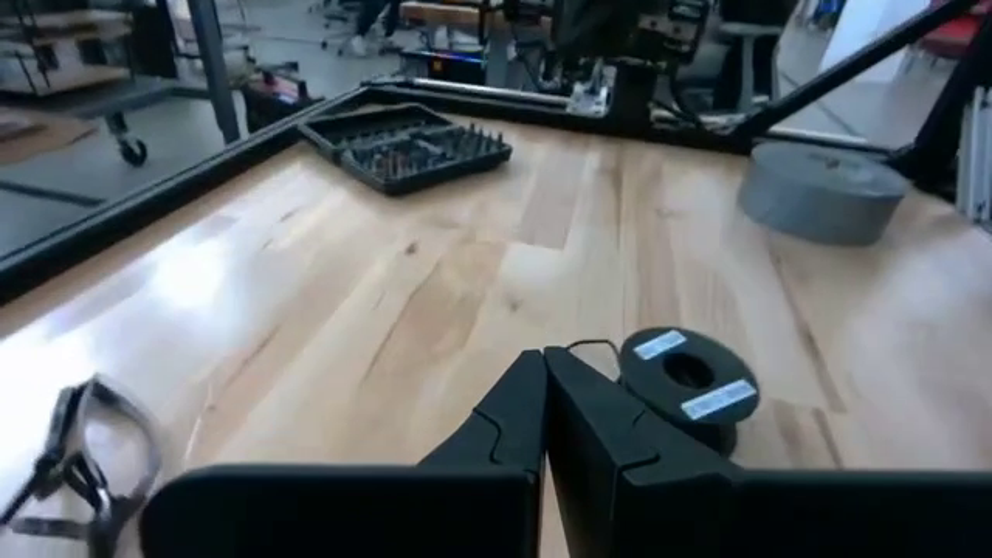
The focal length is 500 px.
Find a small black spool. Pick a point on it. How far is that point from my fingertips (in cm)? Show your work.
Where the fingertips would meet: pixel (545, 371), depth ~ 11.0 cm
Small black spool: pixel (693, 382), depth ~ 25.8 cm
Forward = object depth - fingertip depth = 25.8 - 11.0 = 14.8 cm
Right of the fingertips ~ 9.0 cm
Down from the fingertips ~ 3.2 cm
Total distance = sqrt(forward**2 + right**2 + down**2) = sqrt(14.8**2 + 9.0**2 + 3.2**2) = 17.6 cm
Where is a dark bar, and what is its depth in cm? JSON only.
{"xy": [910, 31], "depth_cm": 55.8}
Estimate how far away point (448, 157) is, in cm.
52.0
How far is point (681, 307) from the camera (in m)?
0.36
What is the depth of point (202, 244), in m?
0.38
